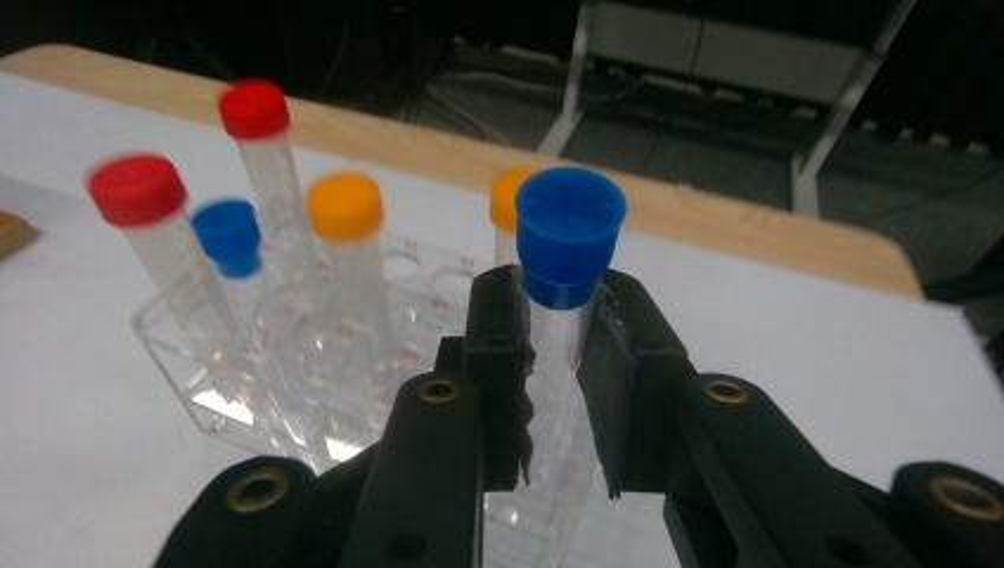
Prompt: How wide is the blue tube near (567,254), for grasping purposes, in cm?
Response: 1.2cm

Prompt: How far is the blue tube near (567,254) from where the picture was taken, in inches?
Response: 2.5in

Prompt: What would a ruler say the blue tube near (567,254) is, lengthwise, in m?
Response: 0.020m

